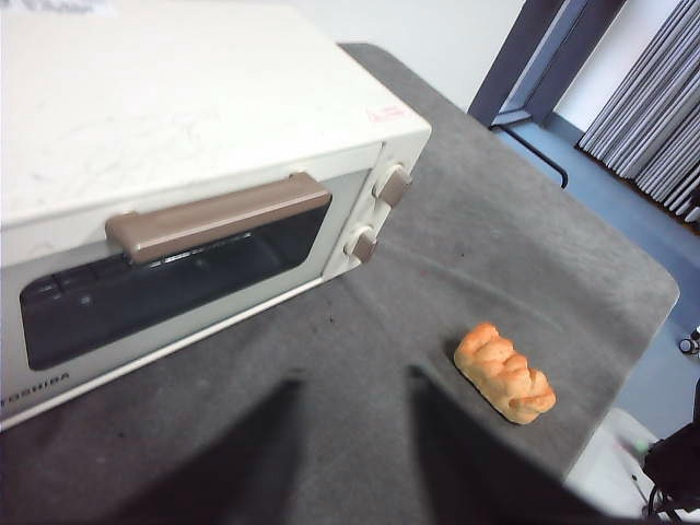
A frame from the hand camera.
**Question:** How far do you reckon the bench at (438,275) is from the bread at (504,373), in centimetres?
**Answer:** 16.7 centimeters.

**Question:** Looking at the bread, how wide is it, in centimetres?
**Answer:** 5.9 centimeters.

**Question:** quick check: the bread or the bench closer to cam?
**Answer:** The bread.

